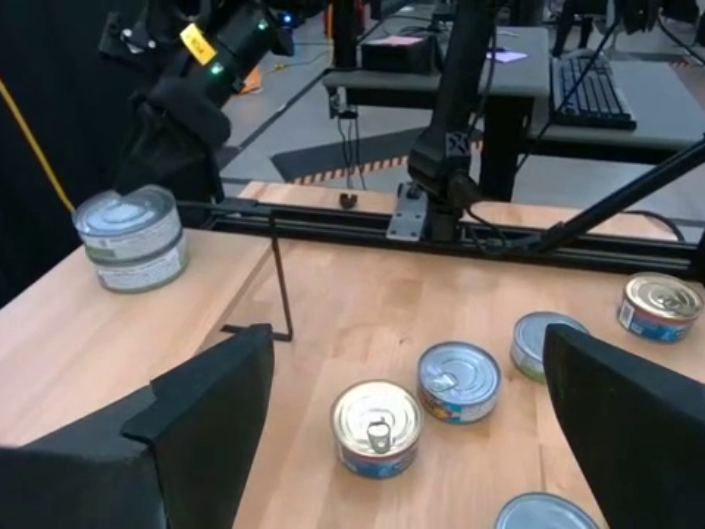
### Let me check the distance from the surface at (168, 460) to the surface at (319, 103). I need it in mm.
4239

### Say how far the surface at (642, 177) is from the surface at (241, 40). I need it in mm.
530

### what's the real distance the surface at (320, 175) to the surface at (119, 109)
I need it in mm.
1348

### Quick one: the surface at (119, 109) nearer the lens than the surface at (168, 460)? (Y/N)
N

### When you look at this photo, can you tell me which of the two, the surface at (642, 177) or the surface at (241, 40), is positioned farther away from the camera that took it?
surface at (642, 177)

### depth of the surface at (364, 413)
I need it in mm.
445

